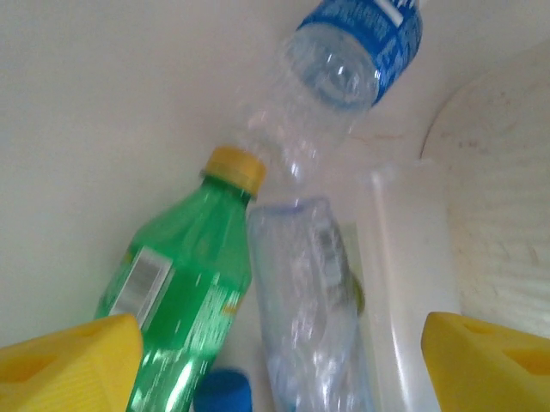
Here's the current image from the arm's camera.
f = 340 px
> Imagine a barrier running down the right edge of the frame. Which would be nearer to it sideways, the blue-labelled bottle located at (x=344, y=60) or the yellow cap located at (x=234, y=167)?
the blue-labelled bottle
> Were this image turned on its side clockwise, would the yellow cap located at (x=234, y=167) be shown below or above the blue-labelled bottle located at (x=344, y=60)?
above
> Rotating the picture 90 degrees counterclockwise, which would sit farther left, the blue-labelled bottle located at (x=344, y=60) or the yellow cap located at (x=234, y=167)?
the blue-labelled bottle
